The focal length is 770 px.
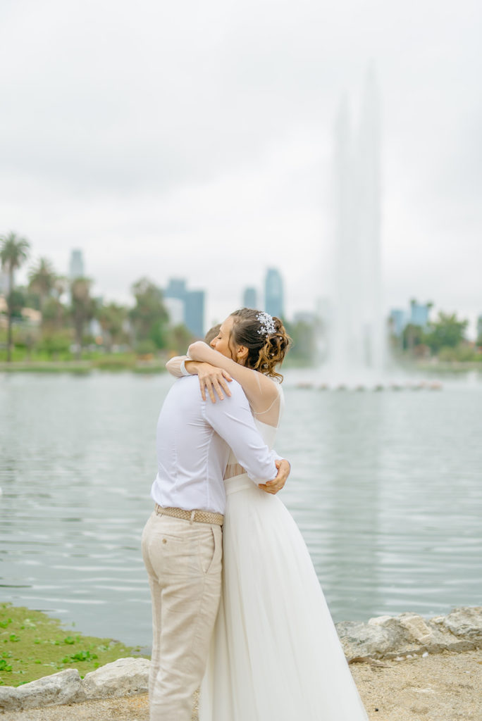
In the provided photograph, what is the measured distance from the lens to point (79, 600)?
757cm

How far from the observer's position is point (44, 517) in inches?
436

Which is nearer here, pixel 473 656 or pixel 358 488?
pixel 473 656

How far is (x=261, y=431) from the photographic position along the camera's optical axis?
11.4ft

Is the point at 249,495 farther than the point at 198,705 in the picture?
No

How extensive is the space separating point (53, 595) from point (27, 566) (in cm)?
106

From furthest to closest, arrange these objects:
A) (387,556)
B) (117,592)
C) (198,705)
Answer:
1. (387,556)
2. (117,592)
3. (198,705)

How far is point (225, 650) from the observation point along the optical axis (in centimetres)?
359

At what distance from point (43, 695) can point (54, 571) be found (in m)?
4.24

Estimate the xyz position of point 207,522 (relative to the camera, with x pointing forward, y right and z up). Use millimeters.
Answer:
(3338, -145, -701)

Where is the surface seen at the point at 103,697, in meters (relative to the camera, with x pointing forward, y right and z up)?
(4.55, -0.81, -1.98)

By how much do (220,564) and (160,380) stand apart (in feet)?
205

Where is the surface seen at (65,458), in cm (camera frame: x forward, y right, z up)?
(1764, -400, -223)

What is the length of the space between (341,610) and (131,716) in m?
3.52

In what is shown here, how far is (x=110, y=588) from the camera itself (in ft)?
25.9

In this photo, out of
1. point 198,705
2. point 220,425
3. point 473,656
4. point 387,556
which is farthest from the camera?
point 387,556

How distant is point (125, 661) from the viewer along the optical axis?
4965 mm

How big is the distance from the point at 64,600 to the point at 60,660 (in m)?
1.79

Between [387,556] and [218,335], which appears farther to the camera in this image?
[387,556]

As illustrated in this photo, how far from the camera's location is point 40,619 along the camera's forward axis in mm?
6891

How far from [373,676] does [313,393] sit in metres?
39.8

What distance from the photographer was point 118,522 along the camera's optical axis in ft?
35.4

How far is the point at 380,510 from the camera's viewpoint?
39.2 ft
